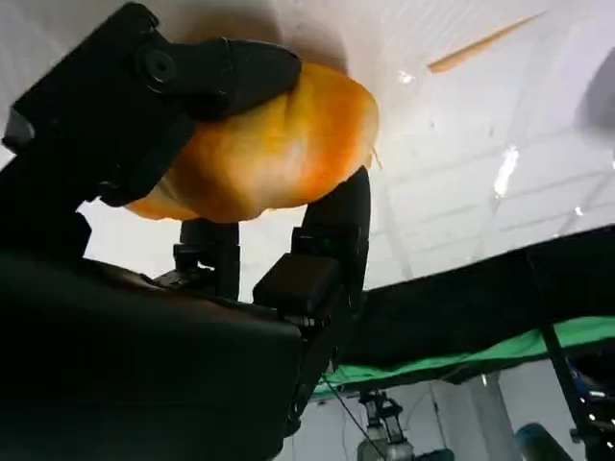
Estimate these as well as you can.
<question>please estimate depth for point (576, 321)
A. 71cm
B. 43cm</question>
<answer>A.</answer>
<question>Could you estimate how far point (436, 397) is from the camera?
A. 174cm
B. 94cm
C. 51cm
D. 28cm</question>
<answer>A.</answer>
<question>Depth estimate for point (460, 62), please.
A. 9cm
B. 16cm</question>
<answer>B.</answer>
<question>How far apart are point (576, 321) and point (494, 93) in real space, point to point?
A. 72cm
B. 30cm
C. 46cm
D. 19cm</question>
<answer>A.</answer>
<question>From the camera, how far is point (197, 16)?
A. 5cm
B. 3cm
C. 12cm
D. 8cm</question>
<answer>C.</answer>
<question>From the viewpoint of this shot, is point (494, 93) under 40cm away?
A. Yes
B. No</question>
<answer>A.</answer>
